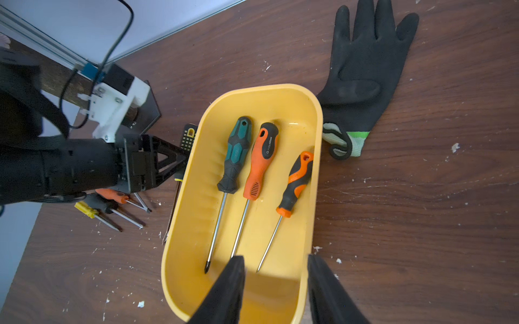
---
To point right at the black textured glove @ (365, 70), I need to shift 12.1 centimeters to the right and 8.3 centimeters up.
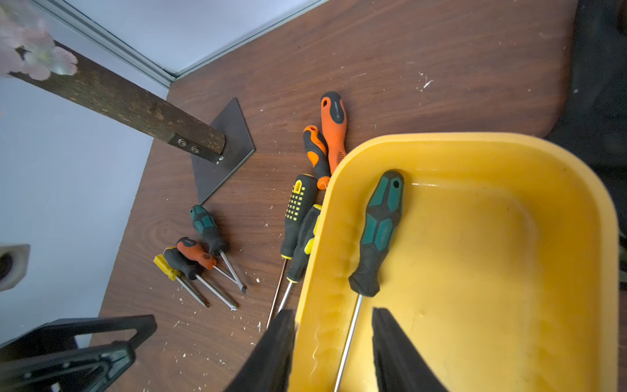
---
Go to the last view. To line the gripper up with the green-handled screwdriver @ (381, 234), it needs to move 4.4 centimeters to the right.
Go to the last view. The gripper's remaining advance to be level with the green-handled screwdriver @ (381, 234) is 9.5 centimeters.
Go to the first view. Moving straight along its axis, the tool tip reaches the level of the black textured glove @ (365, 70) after 20.4 centimeters.
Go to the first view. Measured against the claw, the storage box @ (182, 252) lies left.
